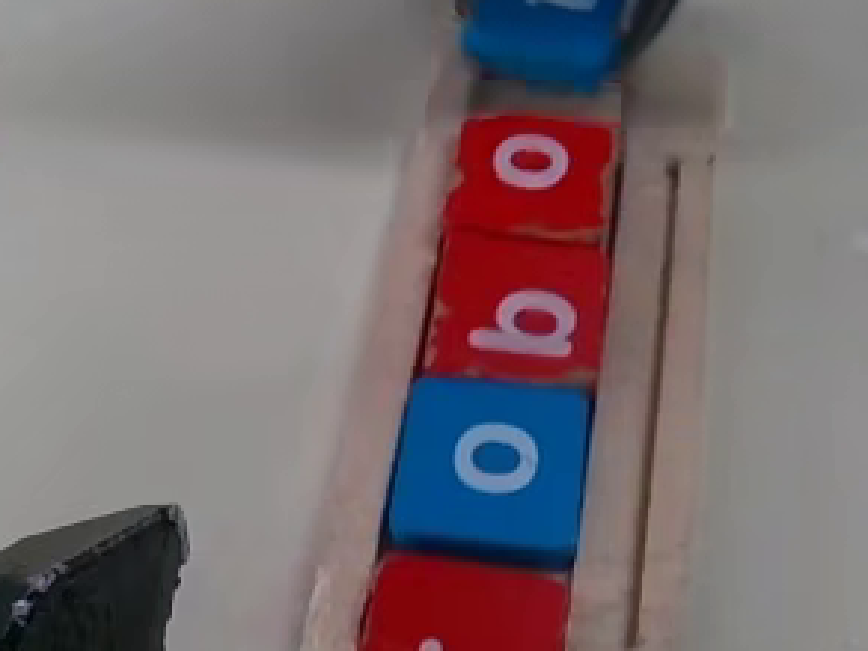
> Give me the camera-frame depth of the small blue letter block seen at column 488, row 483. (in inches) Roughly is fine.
8 in.
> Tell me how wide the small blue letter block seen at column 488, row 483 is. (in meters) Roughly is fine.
0.03 m.
